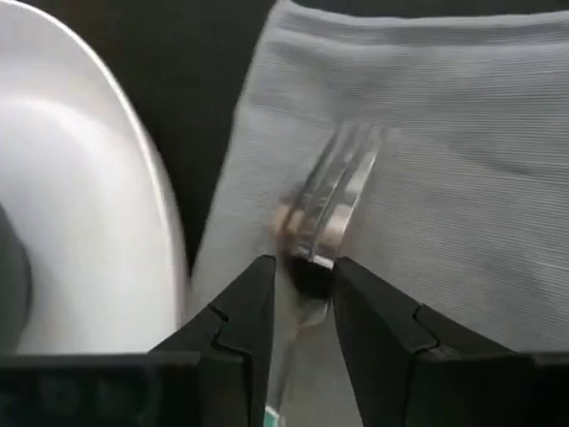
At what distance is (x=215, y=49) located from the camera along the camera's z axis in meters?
0.149

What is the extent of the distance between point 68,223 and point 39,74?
70 millimetres

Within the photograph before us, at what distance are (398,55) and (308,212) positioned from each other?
0.176 ft

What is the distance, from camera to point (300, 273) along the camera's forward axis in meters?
0.117

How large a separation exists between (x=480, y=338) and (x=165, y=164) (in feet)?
0.415

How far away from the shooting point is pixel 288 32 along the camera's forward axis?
0.429 ft

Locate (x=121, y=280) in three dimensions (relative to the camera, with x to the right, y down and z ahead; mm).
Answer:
(-66, 27, 154)

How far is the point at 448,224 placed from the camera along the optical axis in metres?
0.106

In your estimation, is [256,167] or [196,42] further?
[196,42]

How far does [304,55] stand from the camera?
125mm

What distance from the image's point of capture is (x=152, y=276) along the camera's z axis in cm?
14.7

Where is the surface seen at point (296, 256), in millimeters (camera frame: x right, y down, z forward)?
(4, 13, 118)

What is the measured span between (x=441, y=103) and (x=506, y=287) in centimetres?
5.3

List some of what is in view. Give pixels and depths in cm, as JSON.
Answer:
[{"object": "fork", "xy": [330, 203], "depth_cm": 11.7}]

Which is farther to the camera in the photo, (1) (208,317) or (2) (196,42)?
(2) (196,42)

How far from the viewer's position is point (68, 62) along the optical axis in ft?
0.510

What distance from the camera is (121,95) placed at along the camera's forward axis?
0.133 metres

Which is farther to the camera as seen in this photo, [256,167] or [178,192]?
[178,192]
